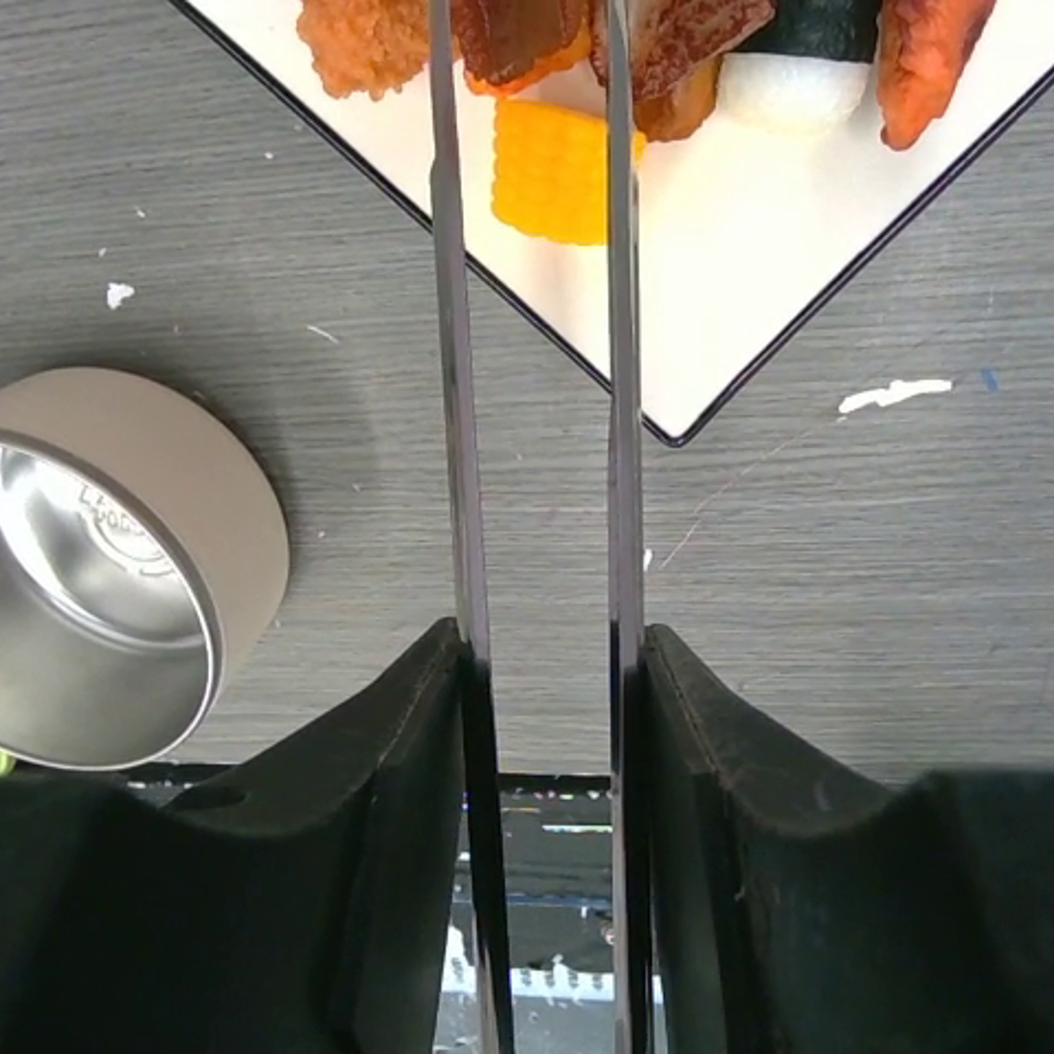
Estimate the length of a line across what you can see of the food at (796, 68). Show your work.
Real size ≈ 3.0 cm
Opposite edges: (725, 68), (870, 68)
Size in the image = 870 − 725 = 145 px
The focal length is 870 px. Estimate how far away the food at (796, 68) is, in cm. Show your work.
Depth = focal length × real size ÷ size in the image = 870 × 3.0 ÷ 145 = 18.0 cm
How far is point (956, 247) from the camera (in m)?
0.23
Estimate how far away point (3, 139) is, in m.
0.24
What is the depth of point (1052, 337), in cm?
23.6
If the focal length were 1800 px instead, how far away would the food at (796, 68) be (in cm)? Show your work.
Depth = focal length × real size ÷ size in the image = 1800 × 3.0 ÷ 145 = 37.2 cm
